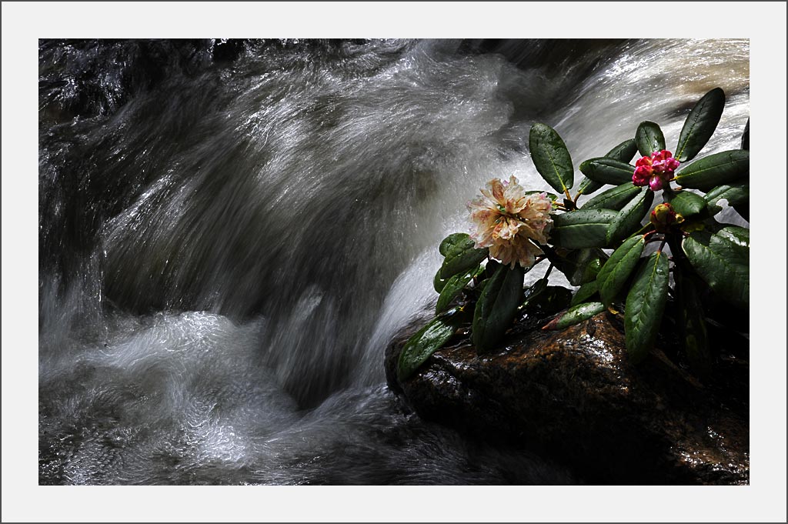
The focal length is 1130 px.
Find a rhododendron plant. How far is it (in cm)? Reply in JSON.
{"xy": [600, 244], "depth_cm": 128.3}
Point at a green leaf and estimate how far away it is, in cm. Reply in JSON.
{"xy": [646, 305], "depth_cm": 123.0}
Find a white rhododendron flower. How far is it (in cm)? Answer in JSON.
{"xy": [511, 221], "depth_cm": 127.7}
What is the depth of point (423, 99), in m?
1.786
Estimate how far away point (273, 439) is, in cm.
146.0
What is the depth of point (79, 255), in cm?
169.9
